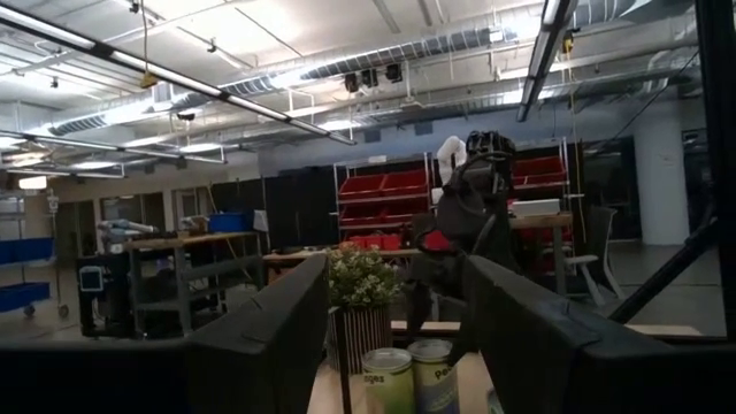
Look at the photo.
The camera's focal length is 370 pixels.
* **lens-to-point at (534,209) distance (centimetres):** 242
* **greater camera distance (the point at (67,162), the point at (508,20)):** point at (67,162)
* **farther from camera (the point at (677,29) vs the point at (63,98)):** point at (63,98)
